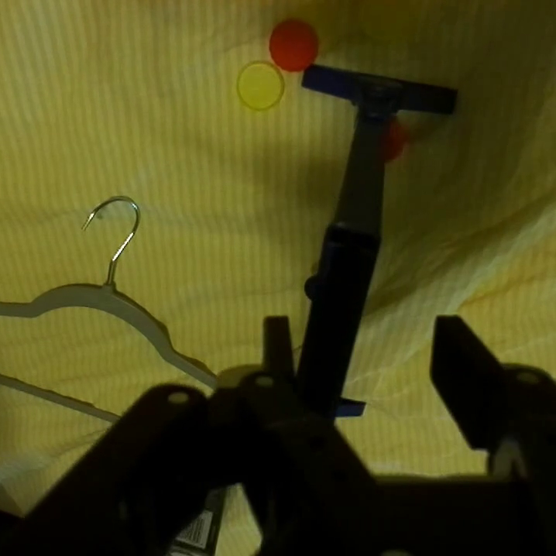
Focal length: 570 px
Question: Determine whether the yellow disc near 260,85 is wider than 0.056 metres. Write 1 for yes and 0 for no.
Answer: 0

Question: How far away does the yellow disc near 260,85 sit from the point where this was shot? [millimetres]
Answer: 380

